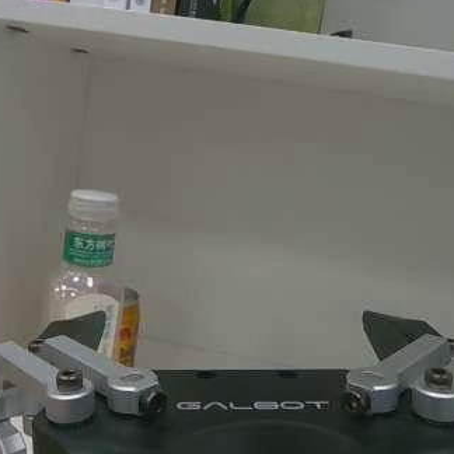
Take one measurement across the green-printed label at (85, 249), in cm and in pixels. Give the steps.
Physical span ≈ 3.8 cm
Endpoints: (65, 247), (112, 252)
Span in the image = sqrt((112 - 65)^2 + (252 - 247)^2) = 47 px
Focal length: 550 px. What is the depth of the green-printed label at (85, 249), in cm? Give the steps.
Distance from the camera = focal length * physical span / span in the image = 550 * 3.8 / 47 = 44.5 cm
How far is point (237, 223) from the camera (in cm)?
64.4
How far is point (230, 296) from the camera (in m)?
0.66
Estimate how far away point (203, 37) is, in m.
0.39
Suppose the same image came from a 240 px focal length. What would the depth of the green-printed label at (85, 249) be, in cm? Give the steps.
Distance from the camera = focal length * physical span / span in the image = 240 * 3.8 / 47 = 19.4 cm
